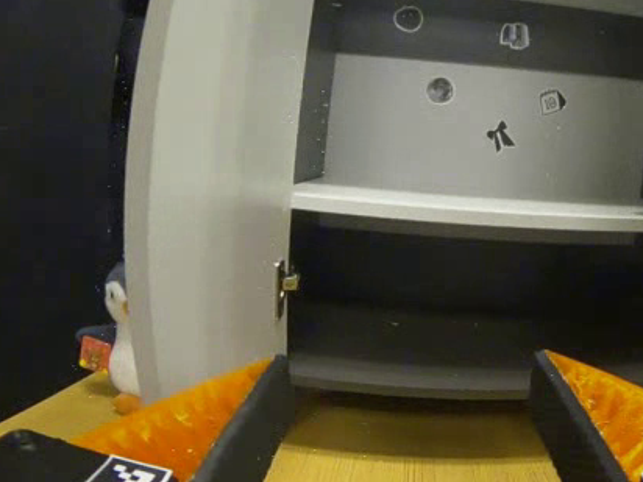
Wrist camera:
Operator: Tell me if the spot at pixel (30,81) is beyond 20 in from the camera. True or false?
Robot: true
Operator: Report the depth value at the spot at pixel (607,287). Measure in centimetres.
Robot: 62 cm
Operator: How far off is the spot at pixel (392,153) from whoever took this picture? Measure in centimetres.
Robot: 70 cm
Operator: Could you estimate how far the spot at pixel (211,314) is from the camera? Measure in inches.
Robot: 11 in
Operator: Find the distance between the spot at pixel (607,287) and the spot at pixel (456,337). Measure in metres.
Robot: 0.26 m
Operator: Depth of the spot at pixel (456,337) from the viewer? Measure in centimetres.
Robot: 55 cm
